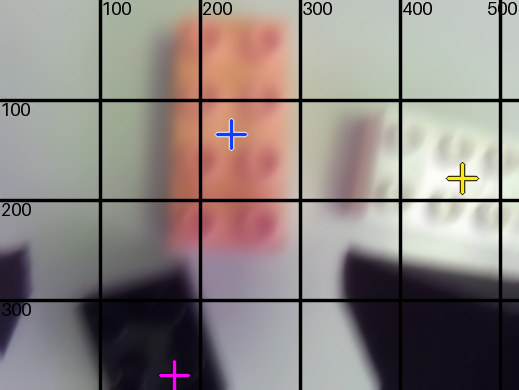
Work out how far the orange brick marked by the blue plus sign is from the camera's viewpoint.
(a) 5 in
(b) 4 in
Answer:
a
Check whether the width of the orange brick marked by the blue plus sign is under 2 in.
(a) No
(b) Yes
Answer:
b
